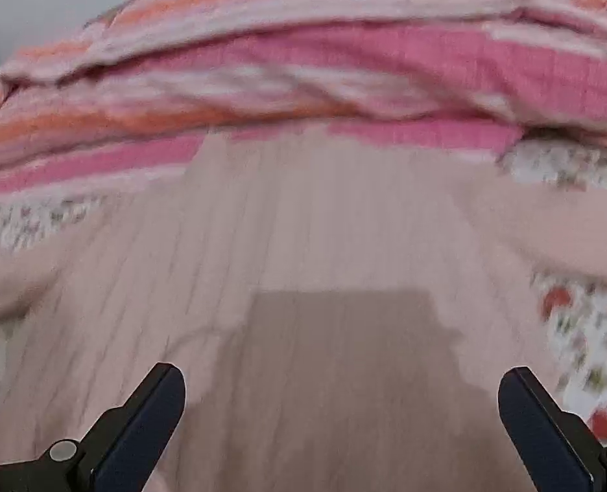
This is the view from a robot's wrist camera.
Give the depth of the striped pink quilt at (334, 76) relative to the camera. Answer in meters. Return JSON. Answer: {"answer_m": 0.394}
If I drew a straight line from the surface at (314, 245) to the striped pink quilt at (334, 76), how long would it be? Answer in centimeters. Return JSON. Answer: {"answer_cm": 21.7}
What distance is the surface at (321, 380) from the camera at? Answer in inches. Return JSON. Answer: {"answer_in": 7.3}
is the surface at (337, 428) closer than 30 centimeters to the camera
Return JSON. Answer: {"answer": true}
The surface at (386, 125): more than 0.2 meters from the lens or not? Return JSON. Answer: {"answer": true}
